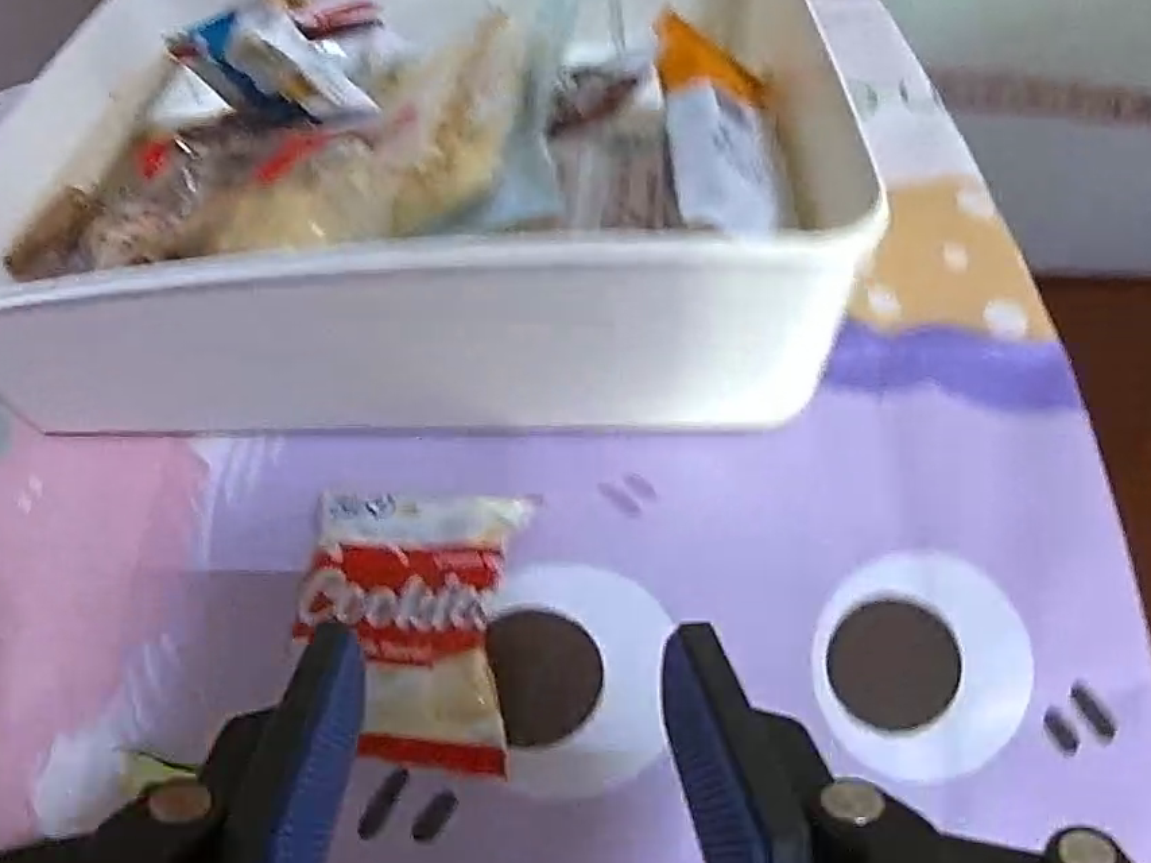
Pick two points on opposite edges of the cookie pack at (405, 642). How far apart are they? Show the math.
True size ≈ 7.3 cm
Opposite edges: (395, 764), (418, 502)
Size in pixels = sqrt((418 - 395)^2 + (764 - 502)^2) = 263 px
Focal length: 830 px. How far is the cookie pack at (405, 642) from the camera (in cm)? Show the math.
Depth = focal length * true size / size in pixels = 830 * 7.3 / 263 = 23.0 cm
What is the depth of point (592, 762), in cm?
20.1
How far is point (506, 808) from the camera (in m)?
0.197
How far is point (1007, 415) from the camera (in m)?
0.237
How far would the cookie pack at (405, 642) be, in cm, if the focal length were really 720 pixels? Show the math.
Depth = focal length * true size / size in pixels = 720 * 7.3 / 263 = 20.0 cm
